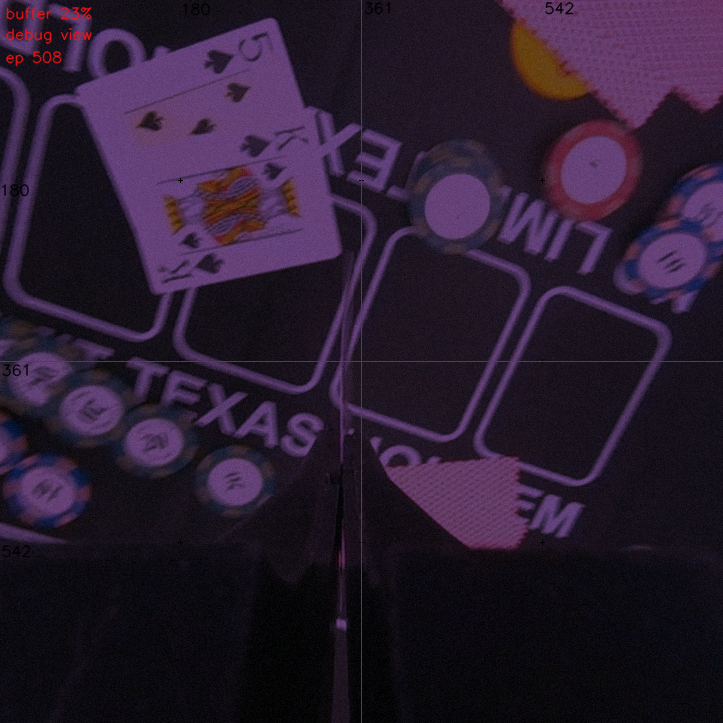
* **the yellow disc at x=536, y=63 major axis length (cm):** 3.6
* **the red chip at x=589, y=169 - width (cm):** 4.3
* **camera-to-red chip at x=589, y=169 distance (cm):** 24.9
